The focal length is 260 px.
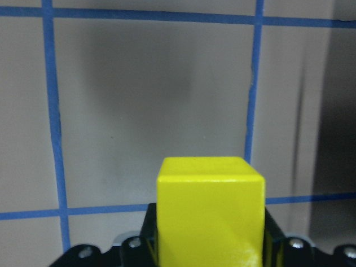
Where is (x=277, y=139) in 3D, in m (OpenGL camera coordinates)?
(0.134, -0.008, -0.349)

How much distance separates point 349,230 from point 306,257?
0.377 metres

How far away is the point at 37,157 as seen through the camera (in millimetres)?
312

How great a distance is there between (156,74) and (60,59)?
10.9 centimetres

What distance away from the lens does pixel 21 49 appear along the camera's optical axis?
0.942 ft

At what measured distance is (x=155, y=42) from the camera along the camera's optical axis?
305 millimetres

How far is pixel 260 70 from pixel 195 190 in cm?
25.0

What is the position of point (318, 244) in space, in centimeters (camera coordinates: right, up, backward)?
(21.3, -16.8, -39.1)

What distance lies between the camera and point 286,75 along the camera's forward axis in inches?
13.18

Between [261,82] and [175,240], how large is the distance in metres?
0.260

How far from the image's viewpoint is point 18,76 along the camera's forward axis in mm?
292

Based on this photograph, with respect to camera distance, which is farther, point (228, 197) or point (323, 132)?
point (323, 132)

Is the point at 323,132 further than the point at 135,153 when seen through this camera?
Yes

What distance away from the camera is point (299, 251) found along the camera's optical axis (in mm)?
104

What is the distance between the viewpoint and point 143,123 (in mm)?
321

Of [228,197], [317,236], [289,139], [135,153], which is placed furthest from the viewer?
[317,236]

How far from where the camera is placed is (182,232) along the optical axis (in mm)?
126

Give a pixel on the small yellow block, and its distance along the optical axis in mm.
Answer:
(210, 207), 125 mm
